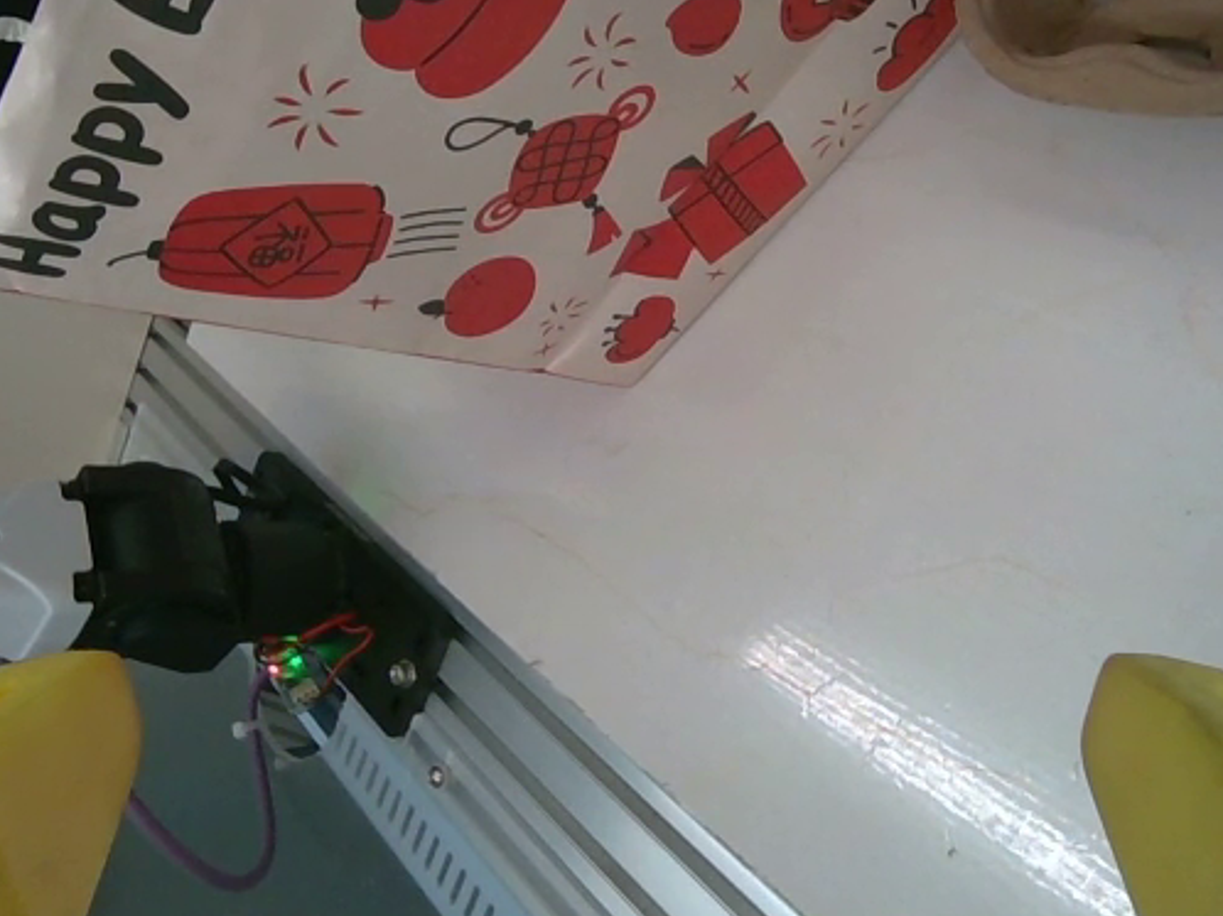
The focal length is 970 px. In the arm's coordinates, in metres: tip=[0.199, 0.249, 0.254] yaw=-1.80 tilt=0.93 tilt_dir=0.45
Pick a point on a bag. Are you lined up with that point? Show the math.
Bag: at (423, 62)
Where the gripper would land, going straight down: (1157, 614)
Offset right in the image ~ -0.110 m
Offset up in the image ~ 0.132 m
Image right, in the arm's axes = (cos(yaw), sin(yaw)) = (cos(-1.80), sin(-1.80)) = (-0.227, -0.974)
Image up, in the arm's axes = (-sin(yaw), cos(yaw)) = (0.974, -0.227)
Move = offset right * image right + offset up * image up = -0.110 * (-0.227, -0.974) + 0.132 * (0.974, -0.227) = (0.154, 0.077) m
New position = tip + move = (0.199, 0.249) + (0.154, 0.077) = (0.353, 0.326) m
Distance to move = sqrt(0.154**2 + 0.077**2) = 0.172 m
Lined up (within 0.02 m)? 0.172 >= 0.02, so no
